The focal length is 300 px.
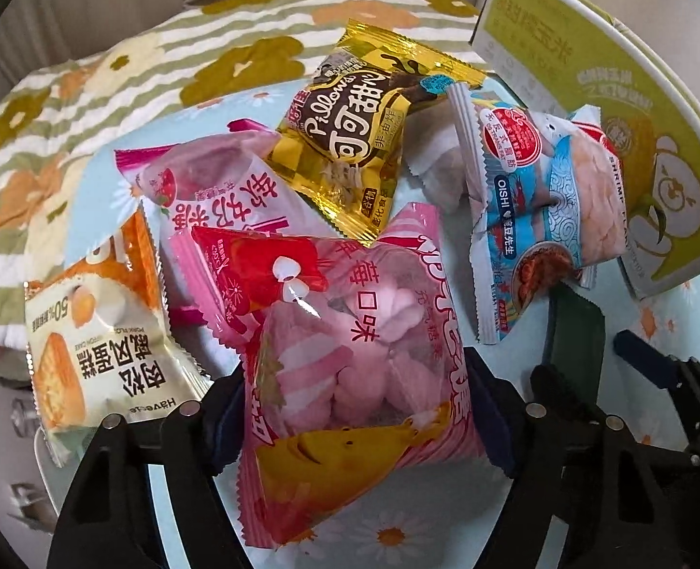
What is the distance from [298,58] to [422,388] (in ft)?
2.143

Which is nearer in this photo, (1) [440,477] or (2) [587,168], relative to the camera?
(2) [587,168]

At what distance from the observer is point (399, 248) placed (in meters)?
0.105

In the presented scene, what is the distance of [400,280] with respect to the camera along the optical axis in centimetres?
9.3

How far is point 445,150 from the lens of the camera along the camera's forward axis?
0.481 feet

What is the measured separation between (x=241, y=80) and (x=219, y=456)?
606 millimetres

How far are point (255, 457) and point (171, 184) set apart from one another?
0.115m

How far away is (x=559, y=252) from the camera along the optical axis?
0.338 feet

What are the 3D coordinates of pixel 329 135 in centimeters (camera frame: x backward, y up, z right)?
(-12.6, 6.9, -1.0)

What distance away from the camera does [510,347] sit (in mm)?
140

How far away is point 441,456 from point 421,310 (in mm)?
50

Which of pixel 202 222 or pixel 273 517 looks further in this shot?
pixel 202 222

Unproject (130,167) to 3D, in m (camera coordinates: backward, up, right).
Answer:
(-0.111, 0.057, -0.111)

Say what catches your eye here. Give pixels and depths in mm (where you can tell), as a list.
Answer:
- gold cocoa pillow pack (360, 132): 121 mm
- pink marshmallow bag (360, 364): 80 mm
- flower-patterned bedspread (123, 98)
- paler pink pack (210, 190): 116 mm
- cream cake pack (99, 364)

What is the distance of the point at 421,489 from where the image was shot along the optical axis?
0.383ft

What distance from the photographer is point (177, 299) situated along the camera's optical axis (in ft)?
0.412

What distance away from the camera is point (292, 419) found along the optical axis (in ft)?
0.240
